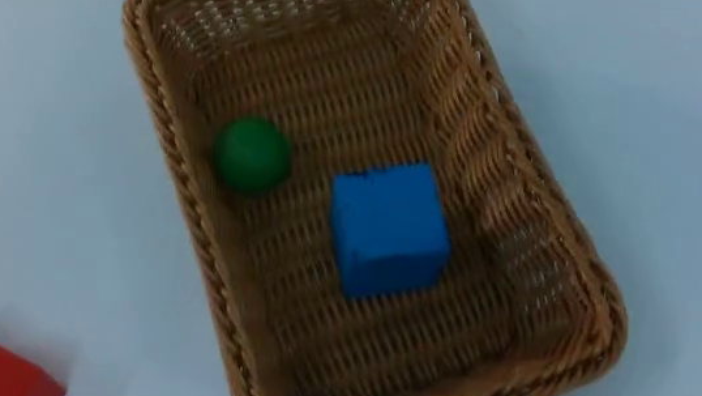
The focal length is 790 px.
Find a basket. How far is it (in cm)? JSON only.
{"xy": [335, 33], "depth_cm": 50.1}
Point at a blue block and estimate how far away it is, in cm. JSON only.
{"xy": [388, 216], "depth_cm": 39.1}
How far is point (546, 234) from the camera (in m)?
0.409
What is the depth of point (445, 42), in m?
0.458
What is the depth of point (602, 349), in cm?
37.4
